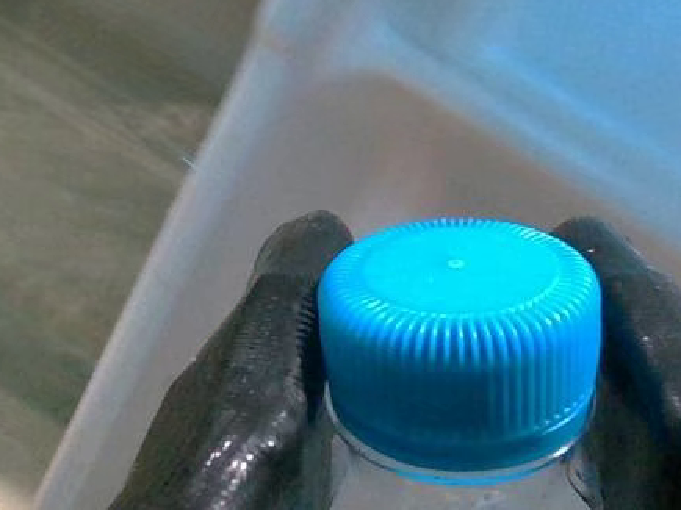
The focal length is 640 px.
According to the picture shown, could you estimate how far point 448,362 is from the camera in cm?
6.0

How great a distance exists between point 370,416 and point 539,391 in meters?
0.017

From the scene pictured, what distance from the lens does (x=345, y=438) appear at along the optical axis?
0.229ft

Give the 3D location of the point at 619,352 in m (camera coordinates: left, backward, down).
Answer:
(-0.030, -0.066, 0.010)

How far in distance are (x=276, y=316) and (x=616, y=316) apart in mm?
37

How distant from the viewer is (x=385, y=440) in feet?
0.215

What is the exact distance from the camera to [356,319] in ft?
0.217

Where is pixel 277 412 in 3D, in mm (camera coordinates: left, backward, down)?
(6, -61, 15)

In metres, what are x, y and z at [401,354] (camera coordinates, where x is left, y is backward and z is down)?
(-0.006, -0.062, 0.010)

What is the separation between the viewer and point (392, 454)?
65mm

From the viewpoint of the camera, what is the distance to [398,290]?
0.068m

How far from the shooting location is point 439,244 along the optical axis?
0.076 meters

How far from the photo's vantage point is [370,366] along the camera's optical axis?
0.210ft

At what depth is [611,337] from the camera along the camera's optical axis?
6.8 centimetres
